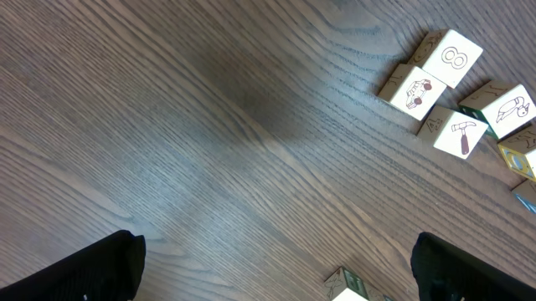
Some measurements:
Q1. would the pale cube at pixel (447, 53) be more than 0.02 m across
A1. Yes.

